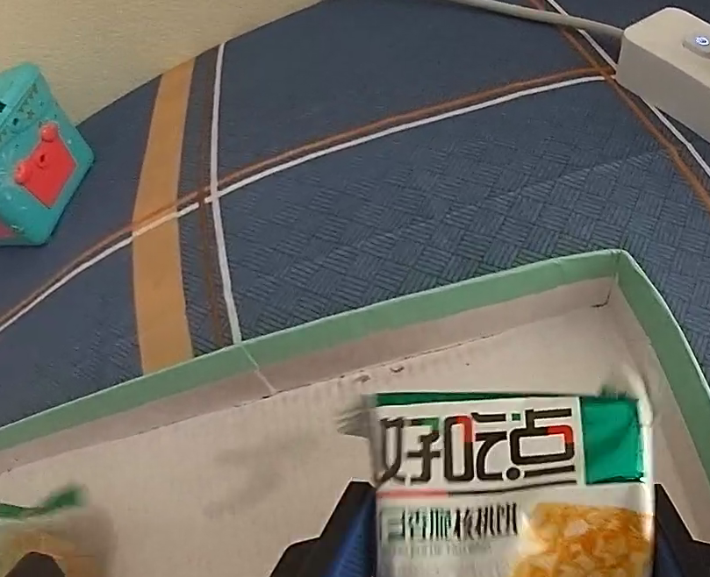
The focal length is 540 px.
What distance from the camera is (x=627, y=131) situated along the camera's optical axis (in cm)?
20.6

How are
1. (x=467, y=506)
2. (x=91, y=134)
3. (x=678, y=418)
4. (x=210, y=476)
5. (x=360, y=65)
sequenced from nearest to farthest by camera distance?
(x=467, y=506), (x=678, y=418), (x=210, y=476), (x=360, y=65), (x=91, y=134)

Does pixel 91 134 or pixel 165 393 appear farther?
pixel 91 134

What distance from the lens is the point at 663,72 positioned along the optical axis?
195mm

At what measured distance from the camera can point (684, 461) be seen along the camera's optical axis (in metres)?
0.132

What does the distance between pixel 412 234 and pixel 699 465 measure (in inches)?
5.11

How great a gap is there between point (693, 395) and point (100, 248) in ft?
0.867

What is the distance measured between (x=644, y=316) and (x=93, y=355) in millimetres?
220

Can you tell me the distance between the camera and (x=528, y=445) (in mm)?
92

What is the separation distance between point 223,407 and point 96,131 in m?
0.248

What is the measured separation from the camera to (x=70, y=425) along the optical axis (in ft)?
0.596

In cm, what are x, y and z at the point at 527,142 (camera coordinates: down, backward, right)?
(-6.3, -21.4, 7.0)

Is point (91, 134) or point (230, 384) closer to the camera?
point (230, 384)

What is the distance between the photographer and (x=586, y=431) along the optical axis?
89mm

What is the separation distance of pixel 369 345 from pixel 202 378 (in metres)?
0.058

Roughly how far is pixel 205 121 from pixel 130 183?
53mm

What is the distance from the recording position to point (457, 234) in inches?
7.76

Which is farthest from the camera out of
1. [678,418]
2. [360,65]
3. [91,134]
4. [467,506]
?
[91,134]

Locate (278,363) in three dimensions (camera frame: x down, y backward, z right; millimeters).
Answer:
(24, -175, -25)

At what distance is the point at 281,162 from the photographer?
0.796ft

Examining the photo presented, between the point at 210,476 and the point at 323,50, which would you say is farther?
the point at 323,50

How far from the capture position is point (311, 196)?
225mm

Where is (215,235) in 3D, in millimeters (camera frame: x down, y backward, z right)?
(-23, -229, -61)
